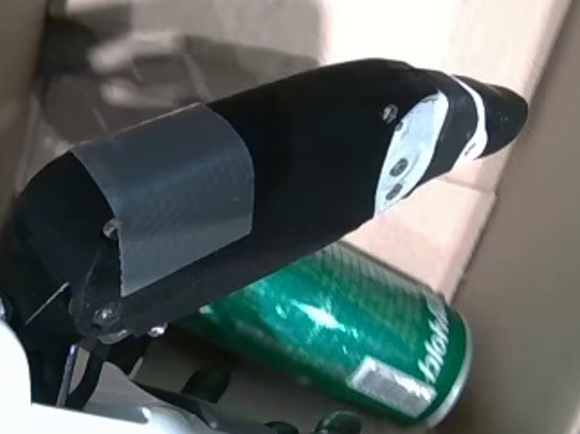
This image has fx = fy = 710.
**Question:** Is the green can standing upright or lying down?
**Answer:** lying on its side

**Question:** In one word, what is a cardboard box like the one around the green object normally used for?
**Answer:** storage

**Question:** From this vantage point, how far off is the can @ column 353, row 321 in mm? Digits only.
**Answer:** 246

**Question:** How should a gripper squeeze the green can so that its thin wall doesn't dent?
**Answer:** gently, with light pressure

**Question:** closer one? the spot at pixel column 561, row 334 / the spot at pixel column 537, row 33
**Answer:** spot at pixel column 561, row 334

